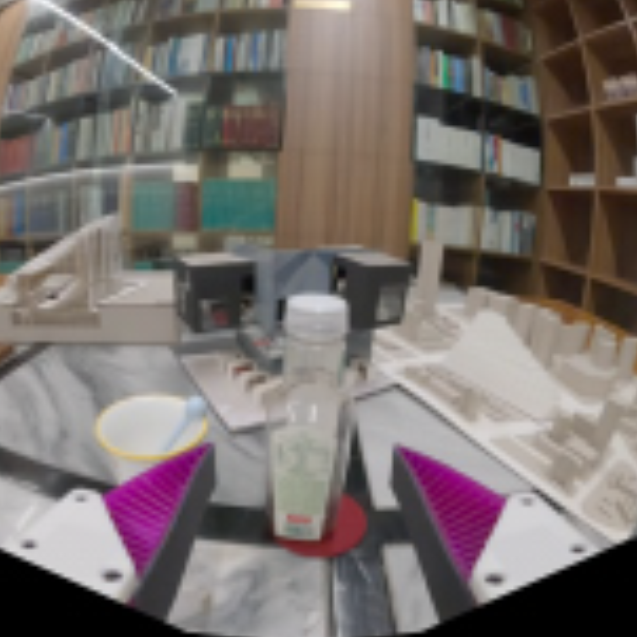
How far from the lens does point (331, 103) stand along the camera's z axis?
182.4 cm

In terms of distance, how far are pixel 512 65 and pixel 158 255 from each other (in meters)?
2.849

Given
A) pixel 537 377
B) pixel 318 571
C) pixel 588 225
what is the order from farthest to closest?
1. pixel 588 225
2. pixel 537 377
3. pixel 318 571

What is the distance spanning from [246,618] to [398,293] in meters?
0.440

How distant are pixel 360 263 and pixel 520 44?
2572 mm

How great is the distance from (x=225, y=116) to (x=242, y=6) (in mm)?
790

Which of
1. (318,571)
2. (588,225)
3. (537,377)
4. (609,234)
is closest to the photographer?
(318,571)

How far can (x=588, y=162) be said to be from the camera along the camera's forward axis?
1.810 metres

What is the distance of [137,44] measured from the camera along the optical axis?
5.374 ft

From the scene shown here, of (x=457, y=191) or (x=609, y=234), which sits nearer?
(x=609, y=234)

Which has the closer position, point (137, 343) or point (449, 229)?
point (137, 343)

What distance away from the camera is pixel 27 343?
59.7 cm

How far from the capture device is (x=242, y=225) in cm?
203.2

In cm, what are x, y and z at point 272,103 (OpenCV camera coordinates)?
(-26.5, -127.3, 190.8)

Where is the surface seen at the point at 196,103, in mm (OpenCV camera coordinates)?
(-710, -1266, 1817)

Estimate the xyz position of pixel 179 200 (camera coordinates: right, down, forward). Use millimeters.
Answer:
(-818, -697, 1994)

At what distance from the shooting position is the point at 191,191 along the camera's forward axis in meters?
1.981

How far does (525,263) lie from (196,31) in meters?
2.685

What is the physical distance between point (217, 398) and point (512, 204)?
8.659ft

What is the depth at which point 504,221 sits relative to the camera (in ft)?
6.778

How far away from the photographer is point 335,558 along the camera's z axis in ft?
0.862

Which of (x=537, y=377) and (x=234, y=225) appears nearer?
(x=537, y=377)

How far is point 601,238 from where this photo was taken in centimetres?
154.9
